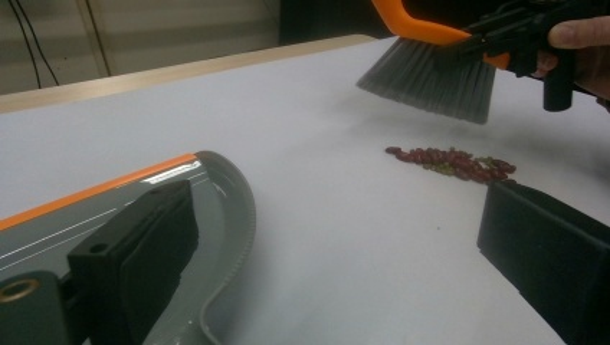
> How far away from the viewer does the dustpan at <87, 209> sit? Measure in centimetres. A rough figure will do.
21 cm
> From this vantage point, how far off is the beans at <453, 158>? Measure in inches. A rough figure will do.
12 in
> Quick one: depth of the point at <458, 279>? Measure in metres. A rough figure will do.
0.20 m
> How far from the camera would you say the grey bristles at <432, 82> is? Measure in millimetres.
302 mm
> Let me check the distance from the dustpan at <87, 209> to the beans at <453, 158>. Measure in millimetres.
308 mm
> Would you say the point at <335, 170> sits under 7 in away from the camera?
no
